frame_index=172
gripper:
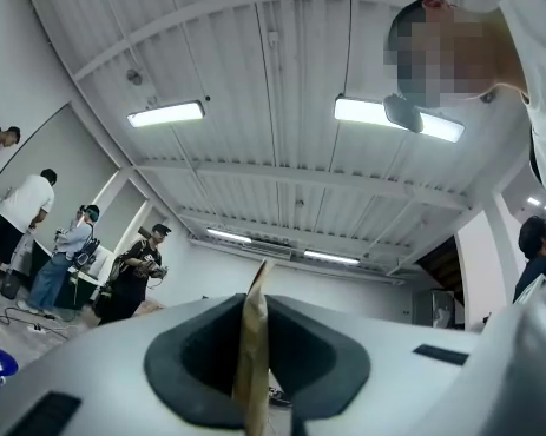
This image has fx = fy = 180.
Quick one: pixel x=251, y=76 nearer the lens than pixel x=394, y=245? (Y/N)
Y

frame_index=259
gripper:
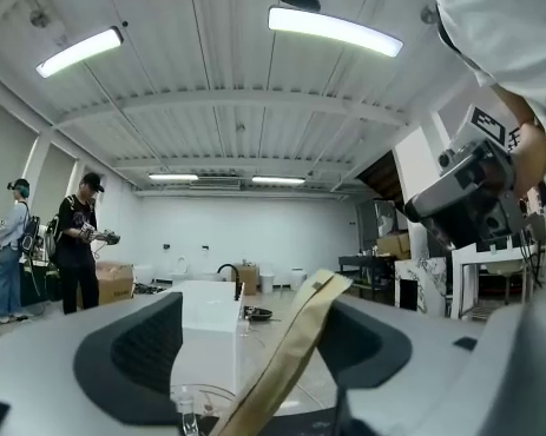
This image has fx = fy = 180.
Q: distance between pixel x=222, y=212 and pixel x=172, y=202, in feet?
4.7 ft

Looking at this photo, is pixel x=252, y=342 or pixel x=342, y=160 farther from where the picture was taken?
Pixel x=342, y=160

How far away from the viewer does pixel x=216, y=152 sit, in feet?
10.7 ft

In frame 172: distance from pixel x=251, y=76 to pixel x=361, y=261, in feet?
14.1 ft

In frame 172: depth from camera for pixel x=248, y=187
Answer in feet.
9.6 ft

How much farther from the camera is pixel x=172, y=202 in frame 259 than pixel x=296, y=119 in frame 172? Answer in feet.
8.7 ft

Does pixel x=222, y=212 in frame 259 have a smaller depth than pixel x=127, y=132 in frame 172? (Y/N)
N

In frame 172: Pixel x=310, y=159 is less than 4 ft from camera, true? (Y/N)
N

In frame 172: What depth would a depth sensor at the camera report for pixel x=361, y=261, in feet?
13.5 ft

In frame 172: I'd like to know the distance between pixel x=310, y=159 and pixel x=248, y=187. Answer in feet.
3.9 ft

